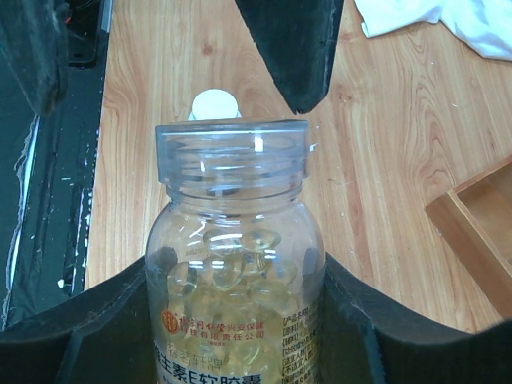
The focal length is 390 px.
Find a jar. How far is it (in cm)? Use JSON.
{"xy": [235, 256], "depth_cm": 9.0}
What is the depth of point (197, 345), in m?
0.094
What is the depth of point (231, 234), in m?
0.091
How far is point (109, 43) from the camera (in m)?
0.451
